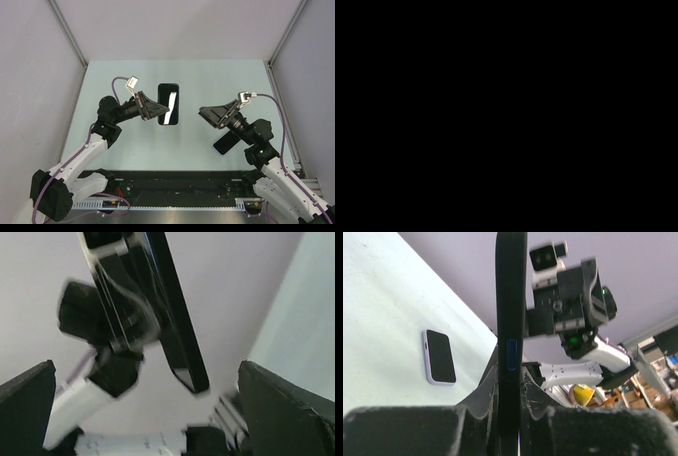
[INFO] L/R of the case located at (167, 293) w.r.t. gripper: right
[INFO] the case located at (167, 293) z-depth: 22 centimetres
